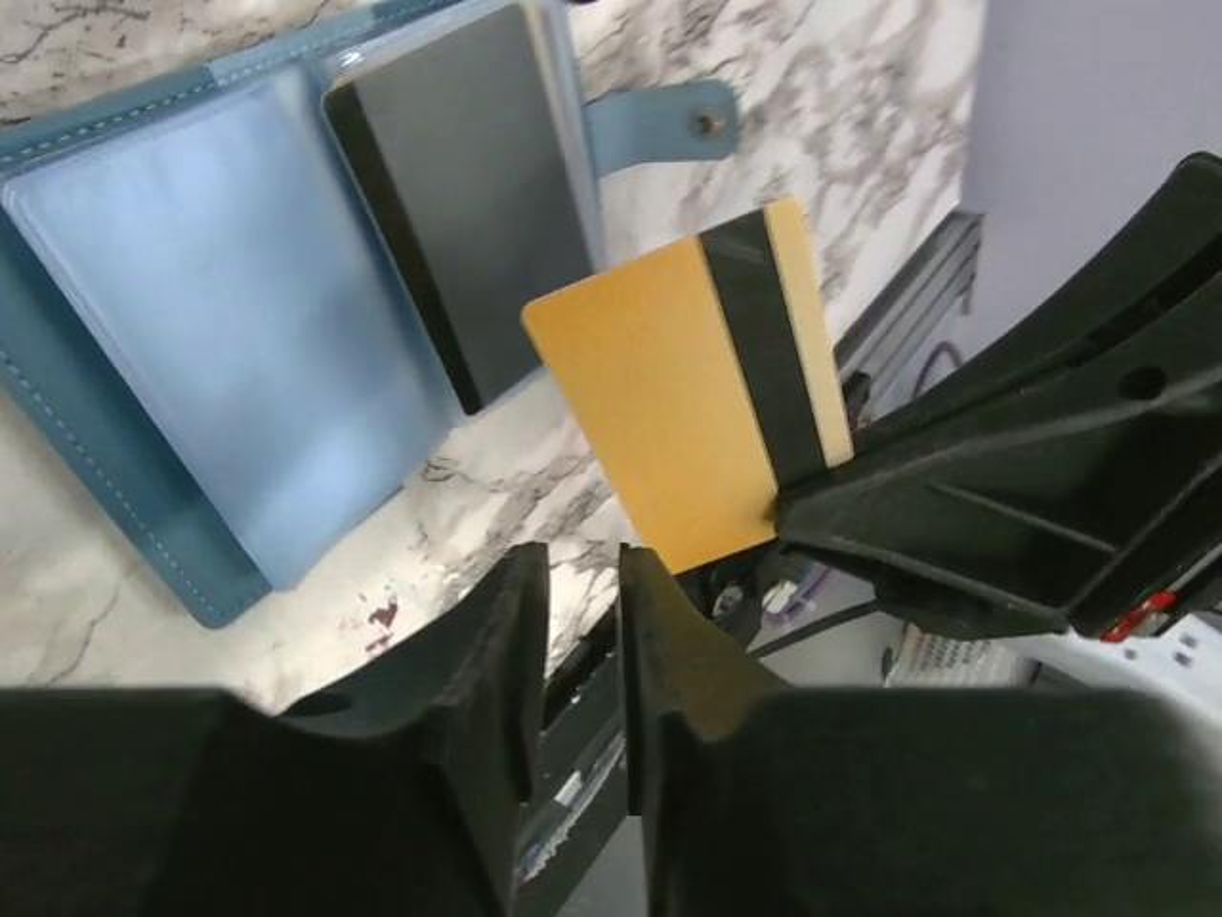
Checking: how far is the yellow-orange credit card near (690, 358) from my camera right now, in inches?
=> 5.5in
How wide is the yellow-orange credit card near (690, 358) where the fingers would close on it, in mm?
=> 50mm
